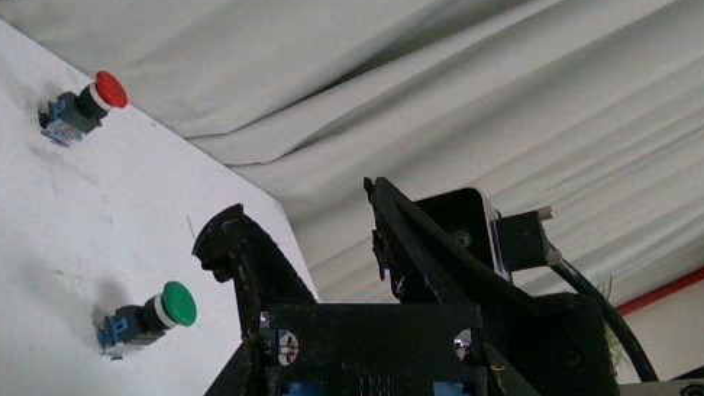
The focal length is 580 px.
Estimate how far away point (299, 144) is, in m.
0.886
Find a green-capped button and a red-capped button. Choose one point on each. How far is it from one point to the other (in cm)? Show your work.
Green-capped button: pixel (180, 305), depth ≈ 45.3 cm
Red-capped button: pixel (112, 92), depth ≈ 51.8 cm
Offset in the image plane ≈ 19.7 cm
Depth offset = 51.8 - 45.3 = 6.5 cm
Straight-line distance = sqrt(offset in the image plane^2 + depth offset^2) = sqrt(19.7^2 + 6.5^2) = 20.7 cm
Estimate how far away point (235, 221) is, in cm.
16.4
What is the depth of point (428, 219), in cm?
16.5
